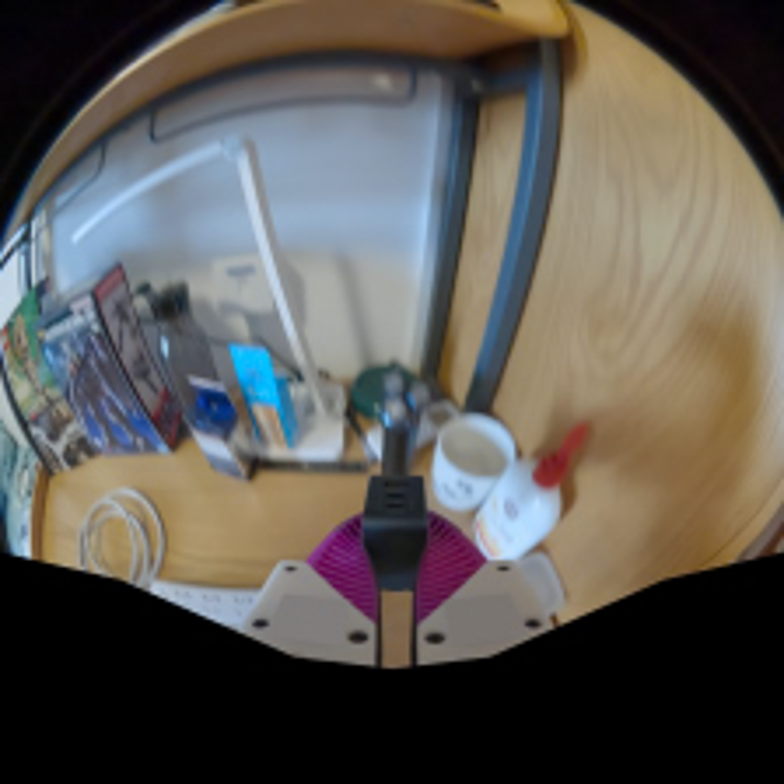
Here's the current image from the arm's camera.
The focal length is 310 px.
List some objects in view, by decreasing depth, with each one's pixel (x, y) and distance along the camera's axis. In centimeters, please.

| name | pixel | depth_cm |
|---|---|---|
| white desk lamp | [323, 428] | 43.4 |
| white mug | [474, 453] | 36.1 |
| blue box | [264, 390] | 33.3 |
| white glue bottle | [523, 509] | 24.6 |
| white keyboard | [229, 607] | 22.6 |

